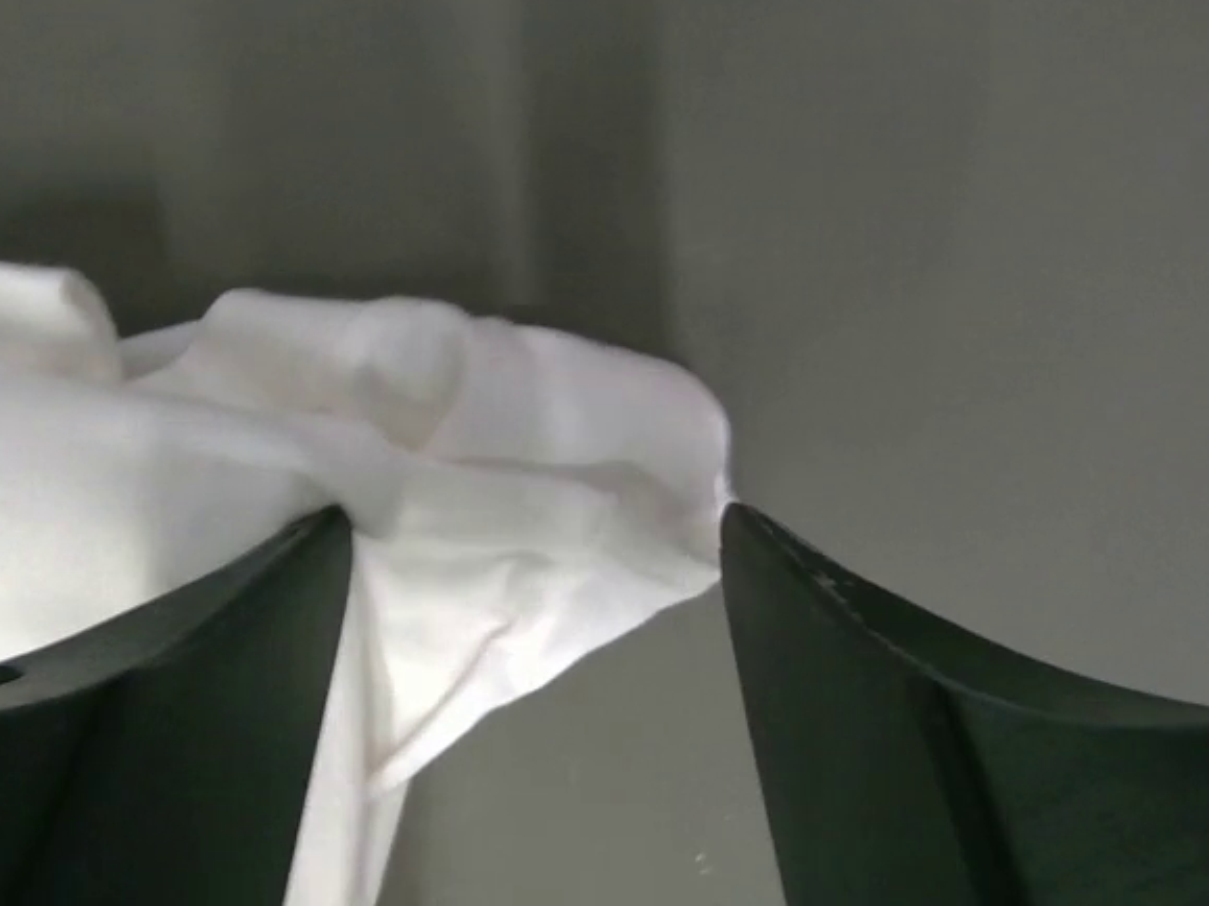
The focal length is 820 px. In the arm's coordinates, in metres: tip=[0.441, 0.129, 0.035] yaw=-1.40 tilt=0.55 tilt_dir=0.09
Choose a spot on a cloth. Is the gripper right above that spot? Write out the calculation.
Cloth: pixel (529, 477)
Spot straight below the gripper: (534, 522)
Offset right in the picture ≈ -0.002 m
Offset up in the picture ≈ 0.013 m
Picture right, in the arm's axes = (cos(yaw), sin(yaw)) = (cos(-1.40), sin(-1.40)) = (0.170, -0.985)
Picture up, in the arm's axes = (-sin(yaw), cos(yaw)) = (0.985, 0.170)
Move = offset right × picture right + offset up × picture up = -0.002 × (0.170, -0.985) + 0.013 × (0.985, 0.170) = (0.012, 0.004) m
New position = tip + move = (0.441, 0.129) + (0.012, 0.004) = (0.453, 0.133) m
Length of the move = √(0.012² + 0.004²) = 0.013 m
Lined up (within 0.02 m)? 0.013 < 0.02, so yes
